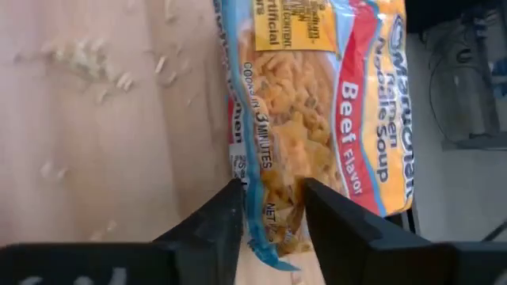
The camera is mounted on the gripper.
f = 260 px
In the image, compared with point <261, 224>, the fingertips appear higher.
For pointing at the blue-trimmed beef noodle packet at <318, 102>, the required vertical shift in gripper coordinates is up.
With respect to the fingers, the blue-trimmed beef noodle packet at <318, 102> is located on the right.
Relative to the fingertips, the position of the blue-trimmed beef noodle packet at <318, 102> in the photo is higher.
